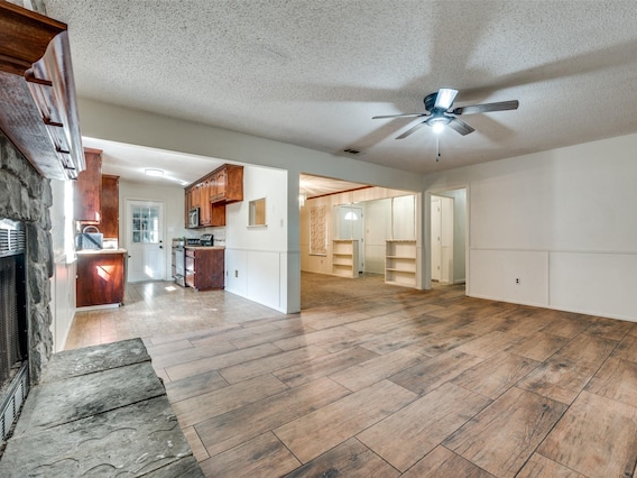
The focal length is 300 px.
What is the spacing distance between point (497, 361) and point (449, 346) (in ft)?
1.43

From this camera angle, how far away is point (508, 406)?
1.79 metres

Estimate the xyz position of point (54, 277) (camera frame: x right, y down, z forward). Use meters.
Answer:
(-2.01, 0.29, 2.32)

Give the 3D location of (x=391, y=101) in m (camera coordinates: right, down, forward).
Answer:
(0.68, -1.26, 2.71)

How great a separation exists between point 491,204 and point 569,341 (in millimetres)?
2591

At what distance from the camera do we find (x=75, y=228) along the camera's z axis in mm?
4579

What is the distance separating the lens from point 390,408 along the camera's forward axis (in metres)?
1.79

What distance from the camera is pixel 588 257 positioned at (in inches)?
153

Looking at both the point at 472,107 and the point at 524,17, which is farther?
the point at 472,107

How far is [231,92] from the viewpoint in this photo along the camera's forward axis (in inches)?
103

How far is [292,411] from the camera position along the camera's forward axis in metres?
1.78

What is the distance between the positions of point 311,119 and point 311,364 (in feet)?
7.89

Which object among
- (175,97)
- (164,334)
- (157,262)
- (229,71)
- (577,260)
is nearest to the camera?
(229,71)

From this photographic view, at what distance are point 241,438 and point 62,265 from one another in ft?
8.09

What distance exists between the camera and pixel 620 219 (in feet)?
11.9

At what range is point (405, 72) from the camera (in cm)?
223

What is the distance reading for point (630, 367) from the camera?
90.3 inches

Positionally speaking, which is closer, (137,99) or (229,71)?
(229,71)

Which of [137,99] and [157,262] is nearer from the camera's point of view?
[137,99]

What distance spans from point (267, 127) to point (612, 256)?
460 cm

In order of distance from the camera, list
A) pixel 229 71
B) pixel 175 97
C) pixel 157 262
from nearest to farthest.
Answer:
pixel 229 71
pixel 175 97
pixel 157 262

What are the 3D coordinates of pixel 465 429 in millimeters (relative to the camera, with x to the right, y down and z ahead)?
(802, 1032, 1591)

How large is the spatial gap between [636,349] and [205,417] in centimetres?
370
